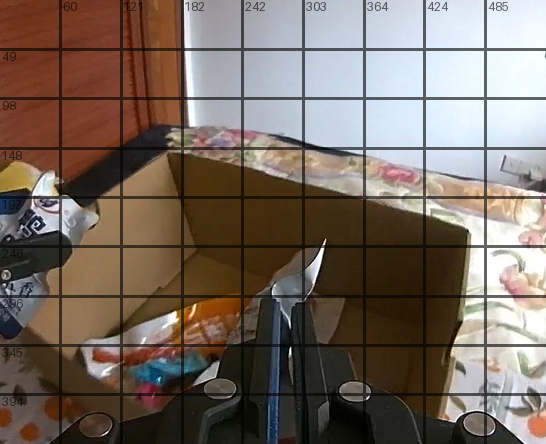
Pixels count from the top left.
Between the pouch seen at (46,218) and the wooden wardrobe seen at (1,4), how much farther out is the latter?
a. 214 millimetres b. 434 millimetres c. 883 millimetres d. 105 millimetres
b
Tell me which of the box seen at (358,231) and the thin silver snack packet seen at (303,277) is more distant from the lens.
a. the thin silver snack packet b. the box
b
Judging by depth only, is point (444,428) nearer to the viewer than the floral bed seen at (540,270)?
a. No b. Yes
b
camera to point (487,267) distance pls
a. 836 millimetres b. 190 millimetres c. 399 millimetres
a
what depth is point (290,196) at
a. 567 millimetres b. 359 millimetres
b
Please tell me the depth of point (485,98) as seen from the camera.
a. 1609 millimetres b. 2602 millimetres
a
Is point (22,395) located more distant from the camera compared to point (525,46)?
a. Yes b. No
b
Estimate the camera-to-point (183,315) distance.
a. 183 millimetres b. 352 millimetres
b
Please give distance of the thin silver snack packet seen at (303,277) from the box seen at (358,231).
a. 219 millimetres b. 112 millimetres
a
